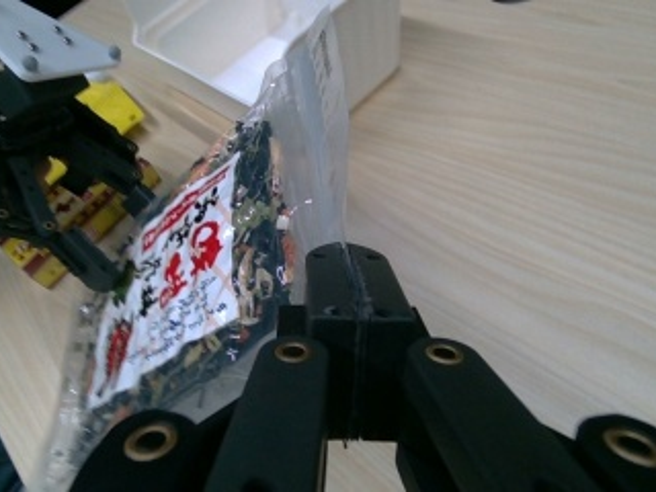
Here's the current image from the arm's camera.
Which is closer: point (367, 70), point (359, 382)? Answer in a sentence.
The closer one is point (359, 382).
